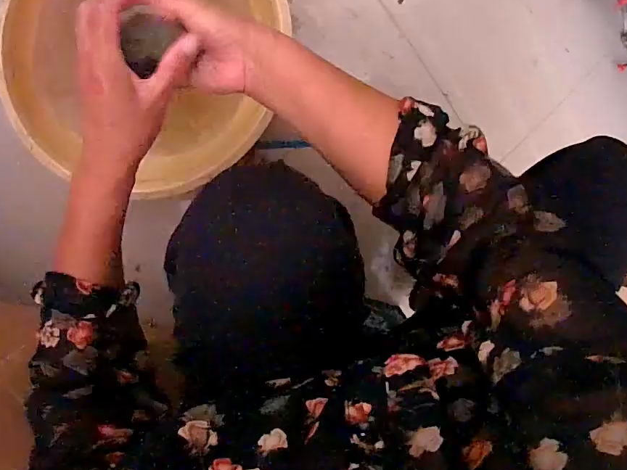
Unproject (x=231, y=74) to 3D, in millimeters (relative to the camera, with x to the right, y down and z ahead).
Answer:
(-68, -129, 344)

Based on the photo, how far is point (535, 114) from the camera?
758mm

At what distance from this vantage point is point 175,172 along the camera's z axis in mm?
539

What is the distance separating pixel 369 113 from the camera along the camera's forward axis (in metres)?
0.328

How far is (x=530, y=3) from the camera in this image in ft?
2.177

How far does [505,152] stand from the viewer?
2.552 feet

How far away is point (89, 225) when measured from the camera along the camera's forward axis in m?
0.313

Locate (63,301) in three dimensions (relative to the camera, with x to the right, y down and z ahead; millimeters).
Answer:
(-202, 62, 324)

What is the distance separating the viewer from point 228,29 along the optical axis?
318 millimetres

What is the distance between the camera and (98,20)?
27.2cm

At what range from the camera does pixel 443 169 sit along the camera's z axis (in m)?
0.302
